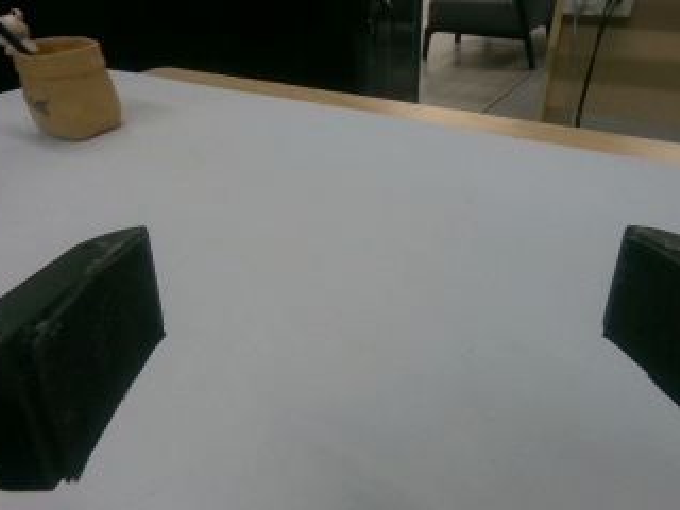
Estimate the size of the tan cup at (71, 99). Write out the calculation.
Real size ≈ 10.0 cm
Edge pixels: (49, 38), (85, 136)
Size in the image = √((85 - 49)² + (136 - 38)²) = 104 px
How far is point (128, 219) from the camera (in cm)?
30.9
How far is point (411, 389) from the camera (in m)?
0.187
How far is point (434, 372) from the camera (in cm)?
19.3
